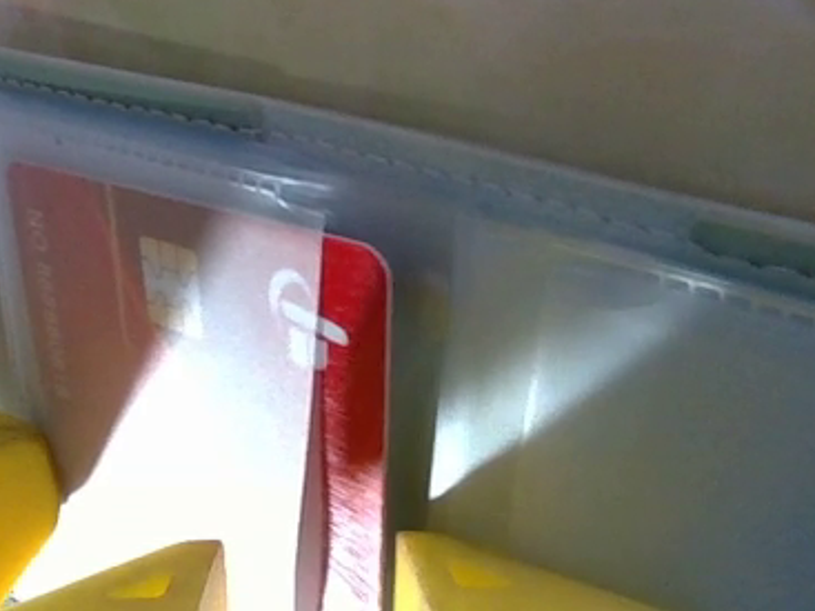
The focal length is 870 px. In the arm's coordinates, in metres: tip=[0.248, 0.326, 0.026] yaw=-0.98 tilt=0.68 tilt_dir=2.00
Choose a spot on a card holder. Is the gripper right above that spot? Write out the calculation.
Card holder: at (733, 372)
Going straight down, the gripper lands at: (346, 546)
Error right in the image ~ 0.036 m
Error up in the image ~ 0.032 m
Image right, in the arm's axes = (cos(yaw), sin(yaw)) = (cos(-0.98), sin(-0.98)) = (0.557, -0.830)
Image up, in the arm's axes = (-sin(yaw), cos(yaw)) = (0.830, 0.557)
Move = error right * image right + error up * image up = 0.036 * (0.557, -0.830) + 0.032 * (0.830, 0.557) = (0.047, -0.012) m
Goal = tip + move = (0.248, 0.326) + (0.047, -0.012) = (0.295, 0.314) m
Distance to move = sqrt(0.047**2 + (-0.012)**2) = 0.049 m
Lined up (within 0.02 m)? 0.049 >= 0.02, so no
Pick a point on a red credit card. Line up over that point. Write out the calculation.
Red credit card: at (349, 352)
Going straight down, the gripper lands at: (346, 546)
Error right in the image ~ 0.001 m
Error up in the image ~ 0.026 m
Image right, in the arm's axes = (cos(yaw), sin(yaw)) = (cos(-0.98), sin(-0.98)) = (0.557, -0.830)
Image up, in the arm's axes = (-sin(yaw), cos(yaw)) = (0.830, 0.557)
Move = error right * image right + error up * image up = 0.001 * (0.557, -0.830) + 0.026 * (0.830, 0.557) = (0.022, 0.014) m
Goal = tip + move = (0.248, 0.326) + (0.022, 0.014) = (0.270, 0.340) m
Distance to move = sqrt(0.022**2 + 0.014**2) = 0.026 m
Already lined up (within 0.02 m)? 0.026 >= 0.02, so no
